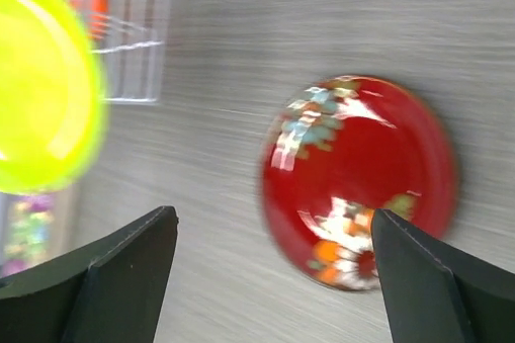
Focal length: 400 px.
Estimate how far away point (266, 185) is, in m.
0.330
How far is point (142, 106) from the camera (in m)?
0.471
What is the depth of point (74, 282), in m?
0.077
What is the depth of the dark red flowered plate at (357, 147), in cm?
30.2
